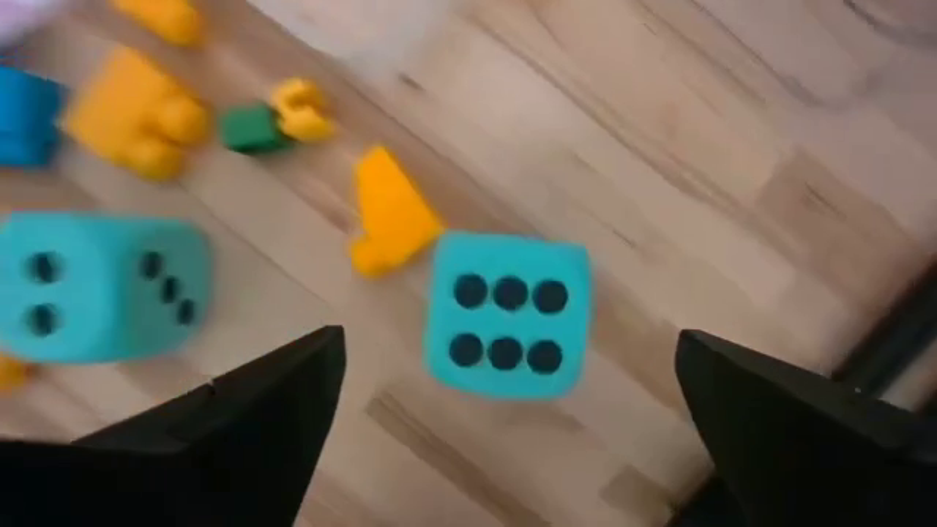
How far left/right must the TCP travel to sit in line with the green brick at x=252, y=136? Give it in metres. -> Should be 0.138 metres left.
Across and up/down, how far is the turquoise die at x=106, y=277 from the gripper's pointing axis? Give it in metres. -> Move 0.197 metres left and 0.036 metres down.
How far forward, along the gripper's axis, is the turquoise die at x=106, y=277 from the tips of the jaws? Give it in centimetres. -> 13.0 centimetres along the approach axis.
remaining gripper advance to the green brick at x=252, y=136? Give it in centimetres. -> The green brick at x=252, y=136: 19.4 centimetres.
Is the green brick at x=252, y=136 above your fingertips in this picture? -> Yes.
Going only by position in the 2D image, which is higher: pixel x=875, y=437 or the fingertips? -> The fingertips are higher in the 2D image.
